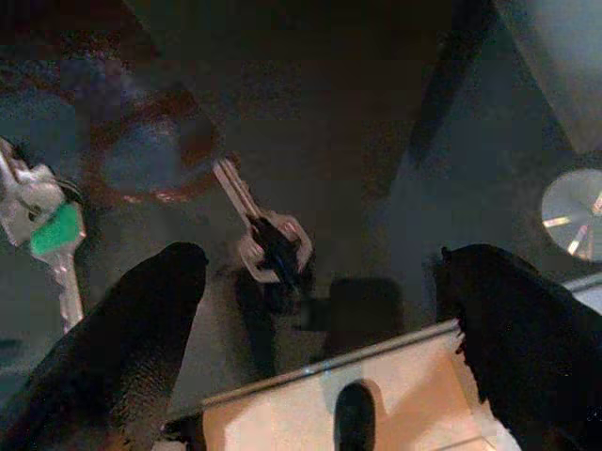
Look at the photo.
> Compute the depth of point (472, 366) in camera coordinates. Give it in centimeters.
The camera is 8.4 centimeters from point (472, 366).
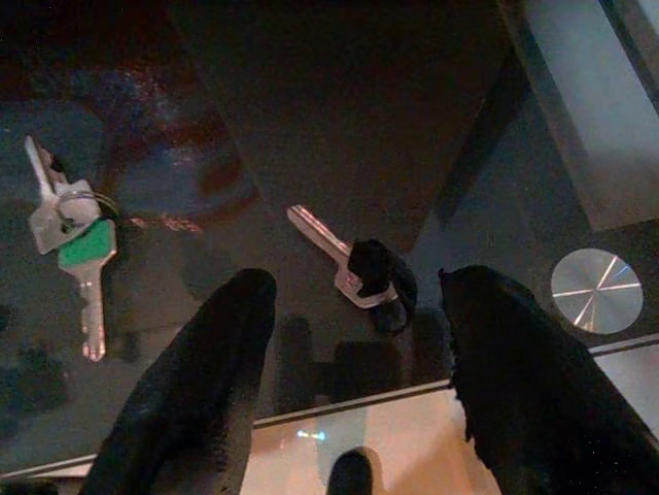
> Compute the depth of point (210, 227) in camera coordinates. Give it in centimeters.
The camera is 16.2 centimeters from point (210, 227).
